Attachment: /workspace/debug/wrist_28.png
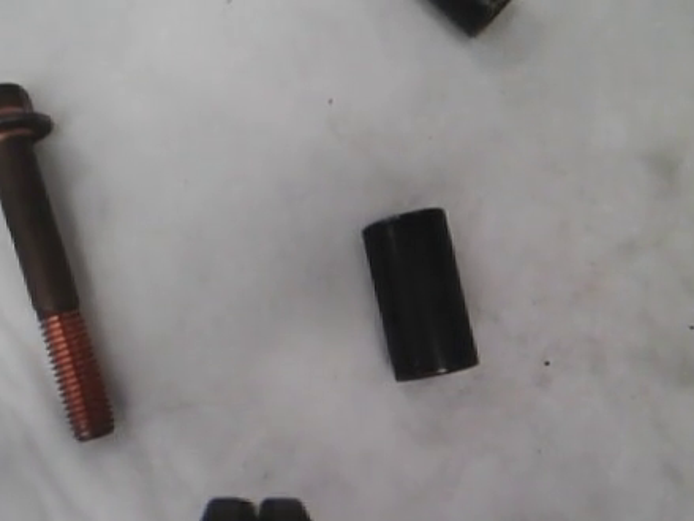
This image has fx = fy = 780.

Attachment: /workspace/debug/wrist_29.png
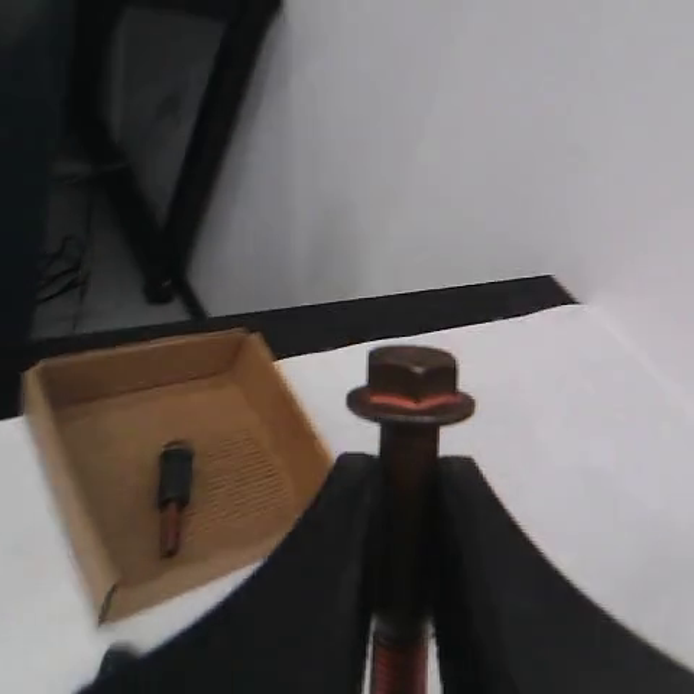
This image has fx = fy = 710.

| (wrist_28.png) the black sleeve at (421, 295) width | 1.7 cm |
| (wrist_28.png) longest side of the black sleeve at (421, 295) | 3.4 cm |
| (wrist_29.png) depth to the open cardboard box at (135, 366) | 48.4 cm |
